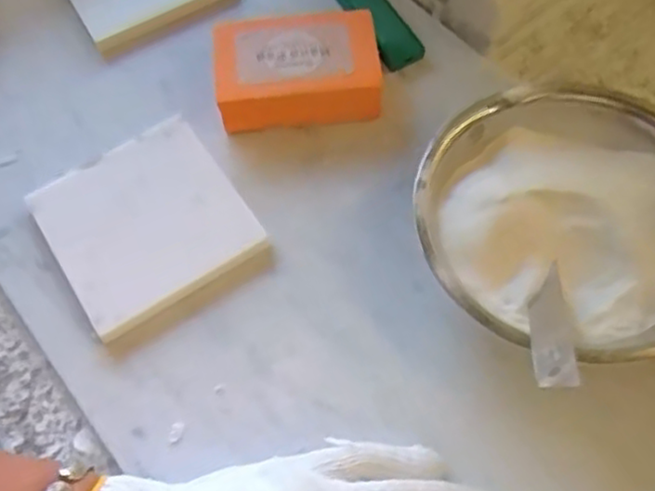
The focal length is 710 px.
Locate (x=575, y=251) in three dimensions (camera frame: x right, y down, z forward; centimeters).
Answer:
(12.0, 0.3, 34.8)

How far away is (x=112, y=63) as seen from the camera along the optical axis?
457 millimetres

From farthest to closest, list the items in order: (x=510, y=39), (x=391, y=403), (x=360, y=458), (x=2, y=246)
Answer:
(x=510, y=39) > (x=2, y=246) > (x=391, y=403) > (x=360, y=458)

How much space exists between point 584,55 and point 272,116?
7.77 inches

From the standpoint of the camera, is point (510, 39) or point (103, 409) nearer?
point (103, 409)

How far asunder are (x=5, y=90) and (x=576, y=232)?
0.345 meters

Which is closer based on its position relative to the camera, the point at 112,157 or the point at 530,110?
the point at 530,110

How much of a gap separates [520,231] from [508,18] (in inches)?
5.90

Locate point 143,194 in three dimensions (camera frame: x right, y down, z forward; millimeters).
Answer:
(-103, -29, 396)

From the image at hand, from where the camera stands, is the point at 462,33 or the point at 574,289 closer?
the point at 574,289

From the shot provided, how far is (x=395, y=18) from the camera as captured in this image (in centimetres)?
44.6

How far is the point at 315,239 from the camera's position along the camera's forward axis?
1.259ft

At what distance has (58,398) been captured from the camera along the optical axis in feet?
1.187

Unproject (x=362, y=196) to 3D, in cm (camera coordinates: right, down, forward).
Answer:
(2.0, -2.7, 39.8)

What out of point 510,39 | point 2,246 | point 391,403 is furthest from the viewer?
point 510,39

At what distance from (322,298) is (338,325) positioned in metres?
0.017

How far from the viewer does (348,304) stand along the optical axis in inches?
14.42

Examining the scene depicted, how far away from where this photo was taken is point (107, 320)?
36.5 cm

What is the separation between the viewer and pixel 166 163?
405 mm

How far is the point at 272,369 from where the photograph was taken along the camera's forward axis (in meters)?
0.350

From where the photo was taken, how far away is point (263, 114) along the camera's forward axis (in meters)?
0.412

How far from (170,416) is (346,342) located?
9.3 centimetres

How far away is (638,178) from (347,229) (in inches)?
5.87
